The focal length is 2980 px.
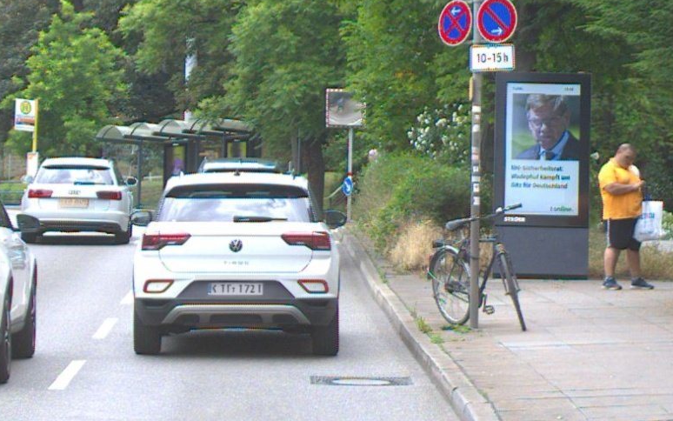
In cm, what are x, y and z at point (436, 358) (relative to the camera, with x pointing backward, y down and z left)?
(-2530, 125, -85)

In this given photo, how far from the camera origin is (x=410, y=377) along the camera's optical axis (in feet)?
76.6

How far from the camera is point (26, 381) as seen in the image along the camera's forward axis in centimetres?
2138

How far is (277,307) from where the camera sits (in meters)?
24.4

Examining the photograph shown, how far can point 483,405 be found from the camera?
20.0 m

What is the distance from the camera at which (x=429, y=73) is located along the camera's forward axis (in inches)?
2211

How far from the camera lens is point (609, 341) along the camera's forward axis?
969 inches

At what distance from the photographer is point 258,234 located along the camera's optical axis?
2437 cm

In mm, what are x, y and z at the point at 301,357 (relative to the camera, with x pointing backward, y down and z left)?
(-25421, 1250, 304)

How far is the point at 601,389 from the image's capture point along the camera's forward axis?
65.3 feet

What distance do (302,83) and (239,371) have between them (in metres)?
53.2

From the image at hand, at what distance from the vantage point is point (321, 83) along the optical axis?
76701 millimetres

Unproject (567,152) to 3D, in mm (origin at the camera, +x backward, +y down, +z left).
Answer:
(-37631, -726, -2915)
